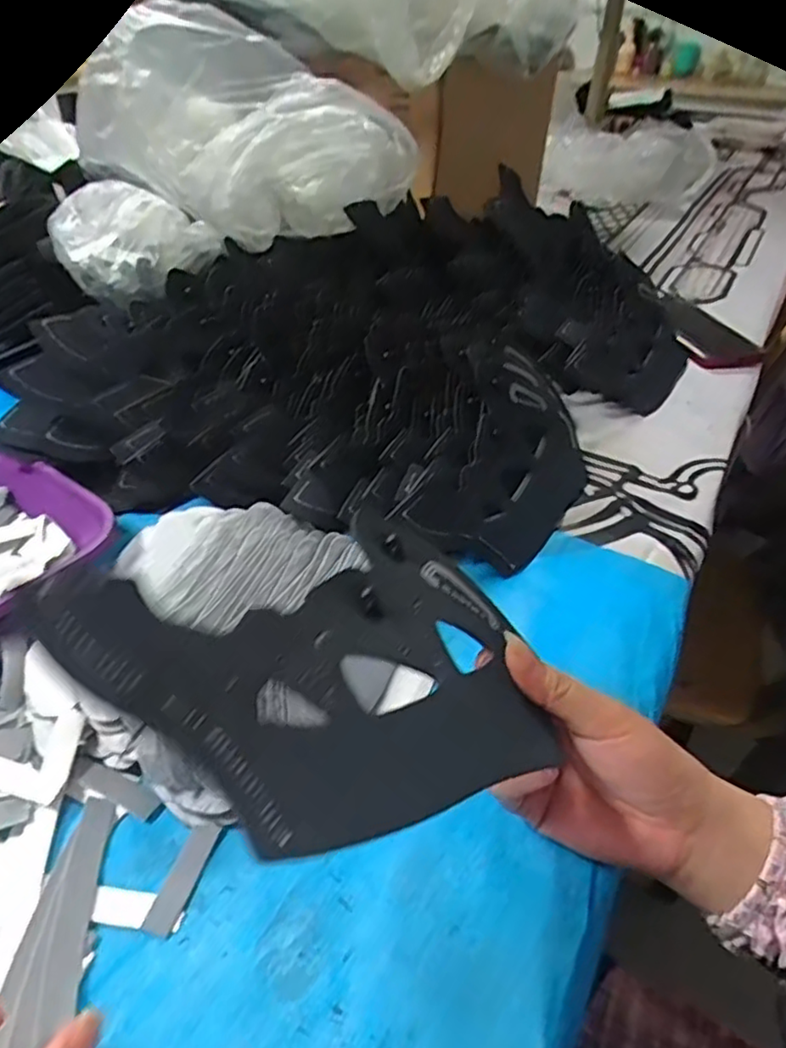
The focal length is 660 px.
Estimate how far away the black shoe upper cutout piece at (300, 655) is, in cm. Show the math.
Opposite edges: (18, 597), (560, 758)
True span ≈ 19.9 cm
Apparent span = √((560 - 18)² + (758 - 597)²) = 565 px
Depth = focal length · true span / apparent span = 660 · 19.9 / 565 = 23.2 cm
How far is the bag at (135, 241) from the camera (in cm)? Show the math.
Opposite edges: (51, 241), (223, 241)
True span ≈ 16.1 cm
Apparent span = 223 - 51 = 172 px
Depth = focal length · true span / apparent span = 660 · 16.1 / 172 = 61.8 cm
